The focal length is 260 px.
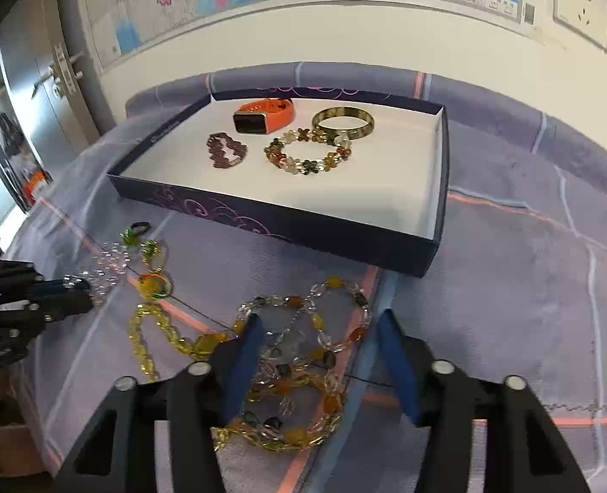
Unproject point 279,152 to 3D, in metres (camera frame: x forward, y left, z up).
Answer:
(0.208, 0.021, 0.078)

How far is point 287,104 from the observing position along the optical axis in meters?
0.267

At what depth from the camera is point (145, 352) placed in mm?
123

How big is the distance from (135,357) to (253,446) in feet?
0.284

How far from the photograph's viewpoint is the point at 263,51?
0.317m

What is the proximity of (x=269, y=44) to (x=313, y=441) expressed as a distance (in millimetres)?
445

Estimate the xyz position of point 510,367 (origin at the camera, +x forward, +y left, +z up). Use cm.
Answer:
(9.0, -10.3, -6.0)

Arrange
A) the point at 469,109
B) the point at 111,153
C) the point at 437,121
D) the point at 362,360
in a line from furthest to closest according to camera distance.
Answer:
the point at 111,153 → the point at 469,109 → the point at 437,121 → the point at 362,360

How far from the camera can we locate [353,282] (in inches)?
5.39

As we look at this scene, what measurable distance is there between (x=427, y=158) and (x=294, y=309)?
0.545ft

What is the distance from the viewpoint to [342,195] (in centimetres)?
17.8

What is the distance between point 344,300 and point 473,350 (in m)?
0.073

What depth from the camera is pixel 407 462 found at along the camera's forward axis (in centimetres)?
7.5

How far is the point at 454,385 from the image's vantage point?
0.060 metres

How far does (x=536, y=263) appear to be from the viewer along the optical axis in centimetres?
12.1

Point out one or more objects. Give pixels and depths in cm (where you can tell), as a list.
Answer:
- dark blue tray [330,236]: 13.7 cm
- clear pink bead bracelet [108,270]
- yellow bead chain [183,345]
- orange watch [266,114]: 23.2 cm
- mixed amber bead necklace [300,360]

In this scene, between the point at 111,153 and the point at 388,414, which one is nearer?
the point at 388,414
